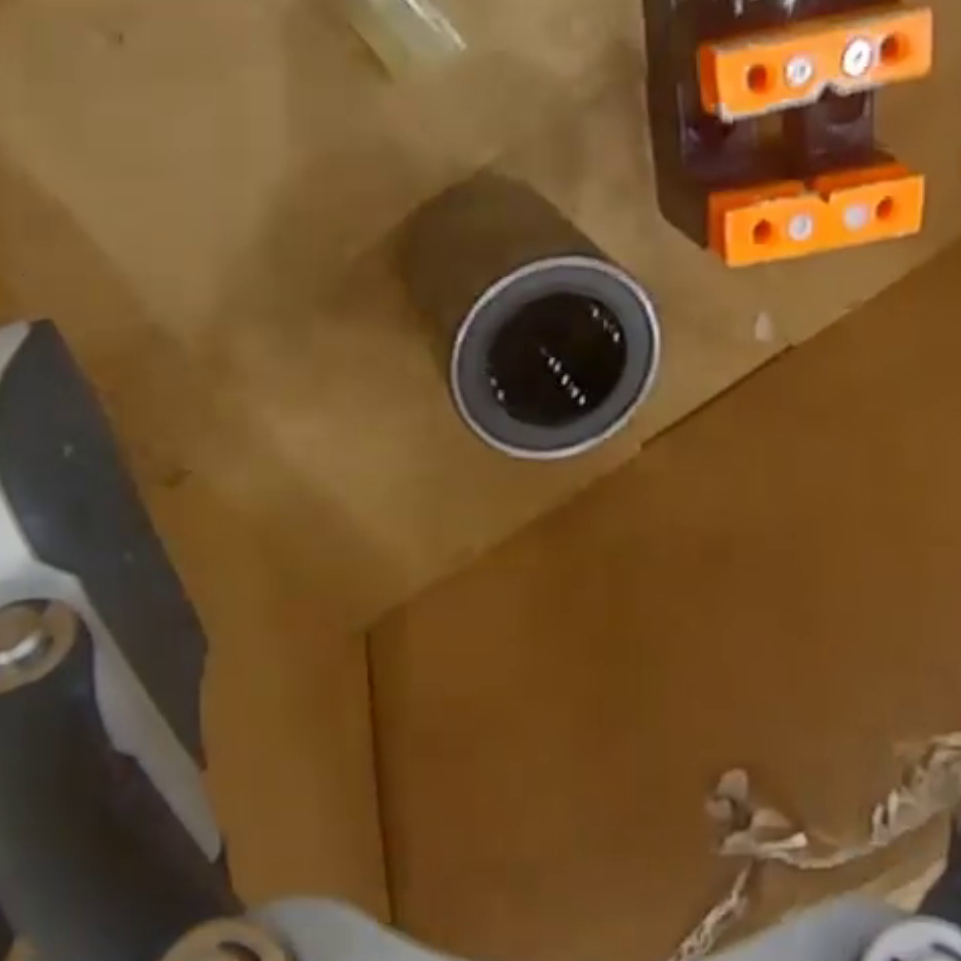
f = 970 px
Question: If the dark metal cylinder at x=548, y=326 were exchanged with the orange clamp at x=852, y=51, would the dark metal cylinder at x=548, y=326 have to travel rightward in the camera's view?
a: yes
b: no
Answer: a

Question: In a list sorted by decreasing x-coordinate, would an object exactly at the image centre come before or after the orange clamp?
a: before
b: after
Answer: b

Question: If you convert top-origin pixel y to y-up coordinates using y' = height - y, which has the smaller y', the dark metal cylinder at x=548, y=326 or the orange clamp?
a: the orange clamp
b: the dark metal cylinder
Answer: b

